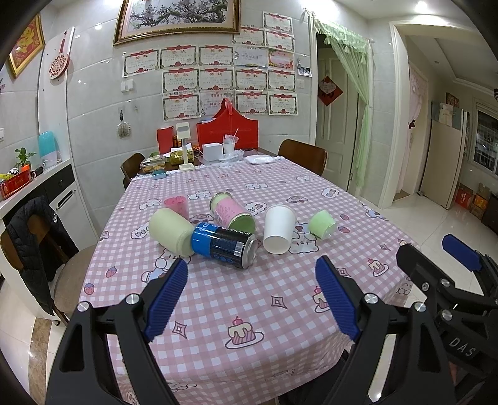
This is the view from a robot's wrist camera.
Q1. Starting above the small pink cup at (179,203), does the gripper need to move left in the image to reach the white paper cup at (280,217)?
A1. no

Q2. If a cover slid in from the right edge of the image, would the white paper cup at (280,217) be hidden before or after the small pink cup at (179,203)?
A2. before

